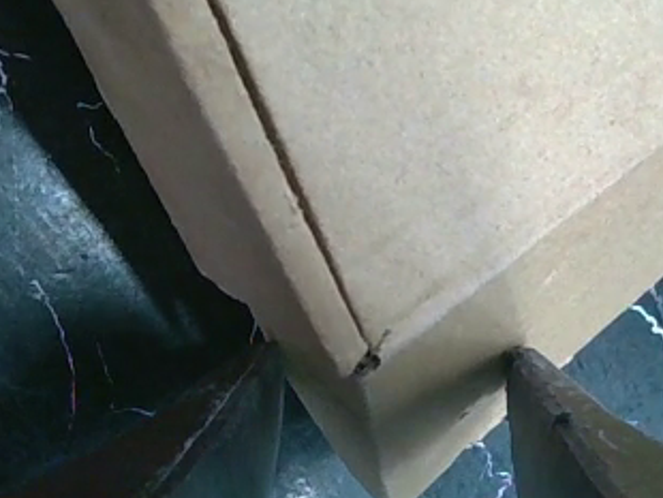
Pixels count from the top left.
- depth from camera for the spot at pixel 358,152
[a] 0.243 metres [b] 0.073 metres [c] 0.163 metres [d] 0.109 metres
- [d]
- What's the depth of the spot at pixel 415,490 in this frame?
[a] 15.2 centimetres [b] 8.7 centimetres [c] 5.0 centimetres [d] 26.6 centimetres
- [a]
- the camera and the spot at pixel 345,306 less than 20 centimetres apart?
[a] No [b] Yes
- [b]
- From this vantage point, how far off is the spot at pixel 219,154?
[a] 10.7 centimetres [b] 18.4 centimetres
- [a]
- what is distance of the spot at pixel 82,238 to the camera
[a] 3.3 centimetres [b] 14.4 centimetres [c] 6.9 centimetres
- [b]
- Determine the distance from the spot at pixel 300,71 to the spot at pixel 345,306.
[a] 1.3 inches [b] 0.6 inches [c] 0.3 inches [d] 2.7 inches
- [a]
